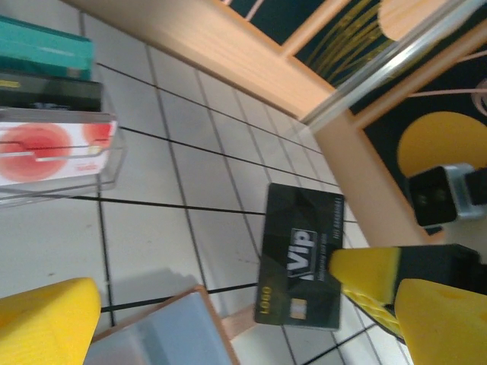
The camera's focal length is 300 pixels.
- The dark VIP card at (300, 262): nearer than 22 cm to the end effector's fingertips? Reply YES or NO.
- YES.
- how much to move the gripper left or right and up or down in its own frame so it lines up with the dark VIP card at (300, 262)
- Right: 3.5 cm, then down: 5.4 cm.
